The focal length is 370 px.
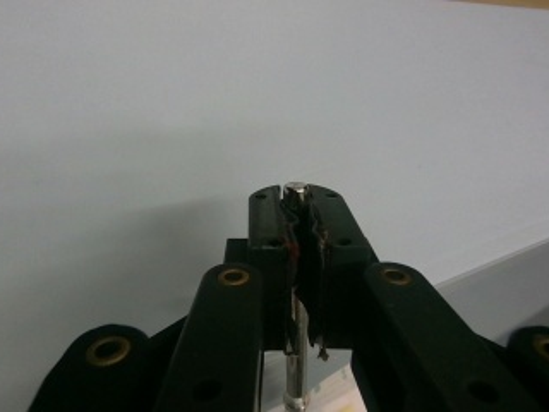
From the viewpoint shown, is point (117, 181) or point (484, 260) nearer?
point (117, 181)

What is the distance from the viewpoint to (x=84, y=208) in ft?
0.402

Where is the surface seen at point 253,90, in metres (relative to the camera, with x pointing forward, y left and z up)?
(0.175, 0.010, 0.055)

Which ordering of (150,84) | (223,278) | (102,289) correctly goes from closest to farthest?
(223,278), (102,289), (150,84)

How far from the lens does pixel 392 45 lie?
23.5 cm

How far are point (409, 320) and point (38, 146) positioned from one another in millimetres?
128

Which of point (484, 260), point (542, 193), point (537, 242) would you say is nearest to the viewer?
point (484, 260)

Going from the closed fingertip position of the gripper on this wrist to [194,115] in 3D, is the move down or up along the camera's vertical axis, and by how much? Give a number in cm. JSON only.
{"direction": "up", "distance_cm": 4.5}

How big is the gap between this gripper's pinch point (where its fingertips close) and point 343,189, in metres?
0.063

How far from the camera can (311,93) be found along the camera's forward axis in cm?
18.9

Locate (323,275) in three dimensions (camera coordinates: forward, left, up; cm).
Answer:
(8.0, -1.0, -1.5)

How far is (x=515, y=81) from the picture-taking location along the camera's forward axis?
276mm

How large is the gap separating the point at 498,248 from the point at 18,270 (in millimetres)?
208

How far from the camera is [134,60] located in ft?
0.513

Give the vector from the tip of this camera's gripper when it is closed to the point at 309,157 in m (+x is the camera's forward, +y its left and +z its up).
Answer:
(0.057, -0.011, 0.029)

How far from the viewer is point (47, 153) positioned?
125 mm

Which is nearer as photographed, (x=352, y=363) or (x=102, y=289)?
(x=352, y=363)

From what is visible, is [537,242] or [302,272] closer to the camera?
[302,272]

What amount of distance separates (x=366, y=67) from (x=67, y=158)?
166 mm

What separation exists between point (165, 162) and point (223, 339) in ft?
0.321

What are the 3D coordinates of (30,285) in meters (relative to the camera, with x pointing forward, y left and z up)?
(0.107, 0.073, -0.024)

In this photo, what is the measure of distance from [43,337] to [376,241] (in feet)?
0.420

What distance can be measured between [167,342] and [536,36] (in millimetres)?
390

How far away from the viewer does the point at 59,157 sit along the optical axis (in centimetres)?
12.6

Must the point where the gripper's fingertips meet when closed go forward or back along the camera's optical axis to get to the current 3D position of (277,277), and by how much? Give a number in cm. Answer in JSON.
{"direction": "back", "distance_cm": 3.2}

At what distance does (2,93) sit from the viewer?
128 mm

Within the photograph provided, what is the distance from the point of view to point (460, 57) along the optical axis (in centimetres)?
26.1
